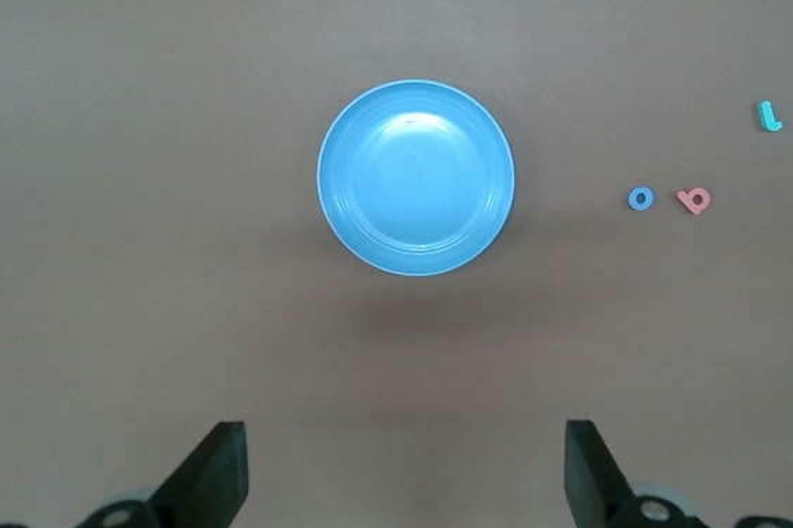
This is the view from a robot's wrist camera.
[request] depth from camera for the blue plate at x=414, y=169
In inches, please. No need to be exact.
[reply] Roughly 22 inches.
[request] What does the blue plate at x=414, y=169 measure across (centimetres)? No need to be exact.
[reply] About 20 centimetres across.
